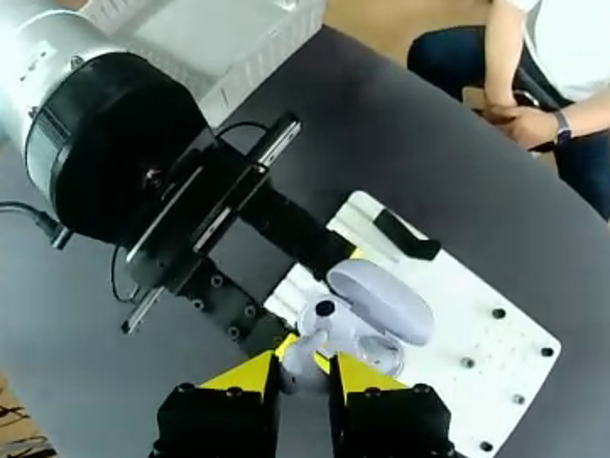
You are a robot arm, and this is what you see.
Out of the spot at (333,234) and the spot at (190,379), which is closer in? the spot at (333,234)
Quick one: depth of the spot at (142,98) in cm? 10.1 cm
How far back from the lens is the spot at (154,93) in cm? 10.4 cm
Find the distance between the spot at (223,208) and the camera. In cm, please. 16.0 cm
Report the depth value at the spot at (550,328). In cm, please. 32.3 cm
Estimate the true distance between the spot at (575,12) and the spot at (142,98). In cm, please. 87.2 cm
I'm checking: the spot at (575,12) further than 30 cm from the camera? Answer yes or no. yes
